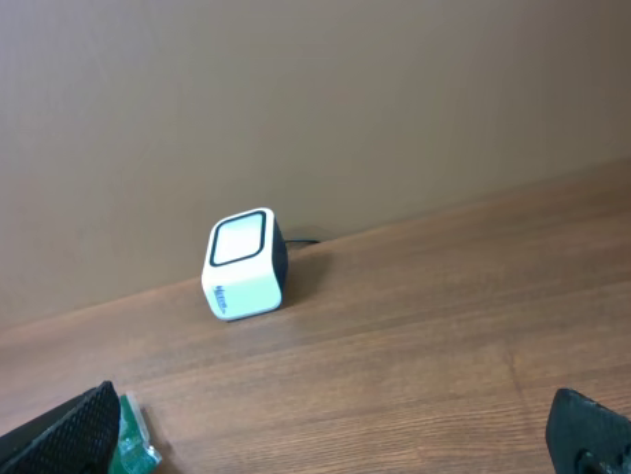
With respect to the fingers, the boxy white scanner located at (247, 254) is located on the left.
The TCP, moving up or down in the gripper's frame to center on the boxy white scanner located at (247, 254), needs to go 15 cm down.
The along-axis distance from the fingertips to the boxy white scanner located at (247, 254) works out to 39 cm.
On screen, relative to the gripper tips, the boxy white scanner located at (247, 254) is higher.
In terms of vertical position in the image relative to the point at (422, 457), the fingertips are further up.
